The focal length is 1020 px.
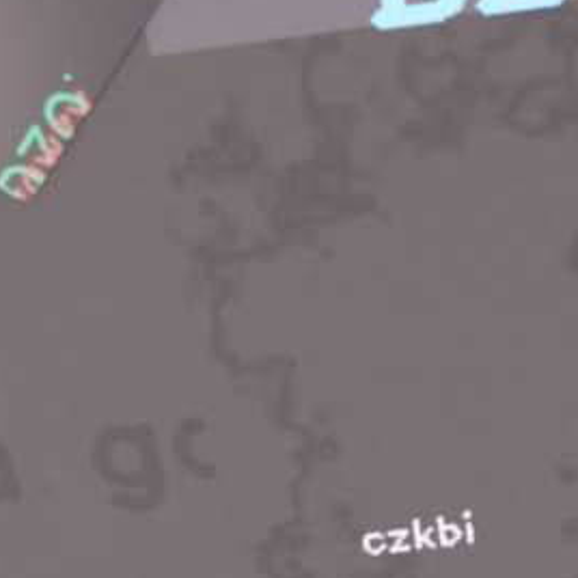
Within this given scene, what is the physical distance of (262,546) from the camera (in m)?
0.242

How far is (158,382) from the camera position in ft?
0.752

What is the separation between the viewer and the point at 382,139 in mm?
207

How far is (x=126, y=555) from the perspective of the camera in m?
0.246

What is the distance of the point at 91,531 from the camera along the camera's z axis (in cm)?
24.4

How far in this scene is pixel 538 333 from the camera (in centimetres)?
21.8
